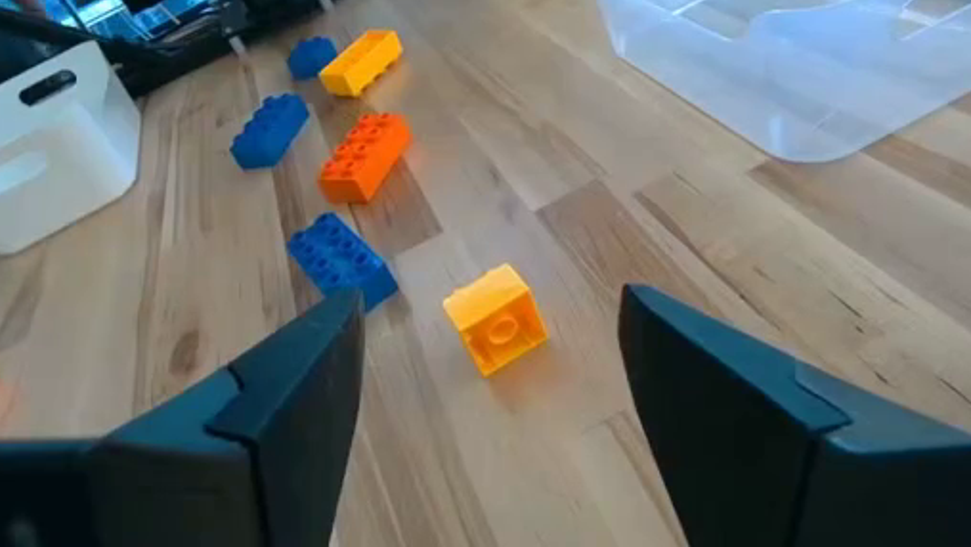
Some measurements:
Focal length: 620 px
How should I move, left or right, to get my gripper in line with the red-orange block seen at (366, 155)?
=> left
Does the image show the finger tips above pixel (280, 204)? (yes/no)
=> no
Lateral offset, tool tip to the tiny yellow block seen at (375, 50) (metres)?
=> 0.062 m to the left
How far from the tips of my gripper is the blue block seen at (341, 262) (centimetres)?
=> 21.1 cm
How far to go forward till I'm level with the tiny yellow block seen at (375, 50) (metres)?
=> 0.415 m
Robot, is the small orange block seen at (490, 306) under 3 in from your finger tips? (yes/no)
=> no
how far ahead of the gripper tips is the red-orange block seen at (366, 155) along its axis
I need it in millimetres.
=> 270 mm
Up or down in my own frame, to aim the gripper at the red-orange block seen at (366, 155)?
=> down
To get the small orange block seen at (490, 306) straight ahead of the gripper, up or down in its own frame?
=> down
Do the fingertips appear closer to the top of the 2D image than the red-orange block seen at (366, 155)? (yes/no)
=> no
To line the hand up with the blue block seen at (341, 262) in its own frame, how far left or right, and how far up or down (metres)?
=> 0.060 m to the left, then 0.082 m down
